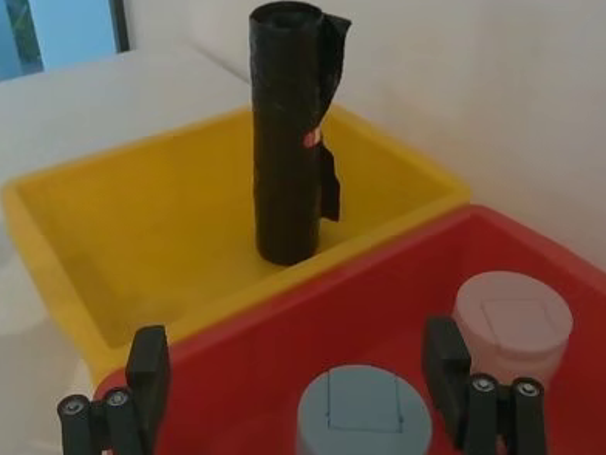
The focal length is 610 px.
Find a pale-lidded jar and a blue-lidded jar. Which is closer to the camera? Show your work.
Pale-lidded jar: pixel (512, 321), depth ≈ 25.7 cm
Blue-lidded jar: pixel (356, 413), depth ≈ 22.1 cm
Comparison: 22.1 < 25.7
Closer: blue-lidded jar
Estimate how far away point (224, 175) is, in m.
0.44
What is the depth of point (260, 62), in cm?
32.2
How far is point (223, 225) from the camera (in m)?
0.44
